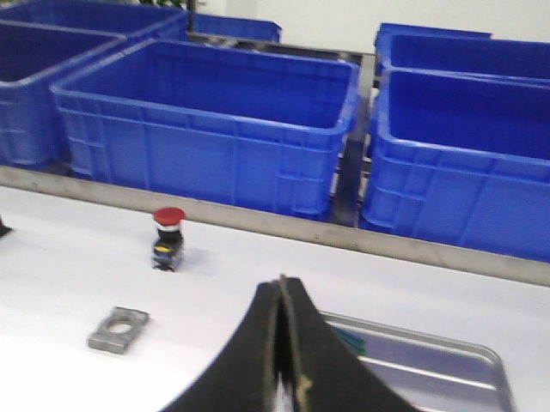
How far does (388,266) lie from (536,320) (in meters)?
0.18

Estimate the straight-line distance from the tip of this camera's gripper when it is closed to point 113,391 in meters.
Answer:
0.33

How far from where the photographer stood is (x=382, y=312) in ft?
1.65

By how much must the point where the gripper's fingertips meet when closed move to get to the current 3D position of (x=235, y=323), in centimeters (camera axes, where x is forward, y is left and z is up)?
(35.1, 4.4, -10.8)

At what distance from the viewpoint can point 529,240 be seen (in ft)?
1.87

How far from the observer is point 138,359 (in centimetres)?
41.1

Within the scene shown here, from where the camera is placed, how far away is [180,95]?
895 mm

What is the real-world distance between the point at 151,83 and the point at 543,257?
747 mm

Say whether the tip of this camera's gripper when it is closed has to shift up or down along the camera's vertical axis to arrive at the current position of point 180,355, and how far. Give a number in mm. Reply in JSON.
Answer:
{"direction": "down", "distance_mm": 125}

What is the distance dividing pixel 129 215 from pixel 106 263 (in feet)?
0.43

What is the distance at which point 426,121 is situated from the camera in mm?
820

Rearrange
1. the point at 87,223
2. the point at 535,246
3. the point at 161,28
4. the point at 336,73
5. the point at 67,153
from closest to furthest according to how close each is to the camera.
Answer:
1. the point at 535,246
2. the point at 87,223
3. the point at 67,153
4. the point at 336,73
5. the point at 161,28

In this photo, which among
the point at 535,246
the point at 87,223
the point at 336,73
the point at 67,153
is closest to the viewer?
the point at 535,246

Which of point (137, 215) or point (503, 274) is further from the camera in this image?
point (137, 215)

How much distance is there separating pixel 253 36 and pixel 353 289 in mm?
1815

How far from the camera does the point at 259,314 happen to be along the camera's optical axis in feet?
0.30

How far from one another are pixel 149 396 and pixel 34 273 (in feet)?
0.79

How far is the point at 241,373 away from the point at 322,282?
0.48 meters

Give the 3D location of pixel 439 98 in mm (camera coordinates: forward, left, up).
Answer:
(792, -310, 182)

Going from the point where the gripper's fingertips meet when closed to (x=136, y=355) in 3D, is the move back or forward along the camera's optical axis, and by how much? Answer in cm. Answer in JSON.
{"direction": "forward", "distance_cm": 29.8}

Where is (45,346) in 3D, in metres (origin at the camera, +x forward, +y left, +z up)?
(0.415, 0.221, -0.146)

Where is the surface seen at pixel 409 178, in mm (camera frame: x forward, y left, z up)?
(556, -179, 23)

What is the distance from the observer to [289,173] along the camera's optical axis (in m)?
0.59

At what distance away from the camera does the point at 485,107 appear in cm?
78.1

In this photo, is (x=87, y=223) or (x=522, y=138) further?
(x=522, y=138)

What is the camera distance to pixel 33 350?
409mm
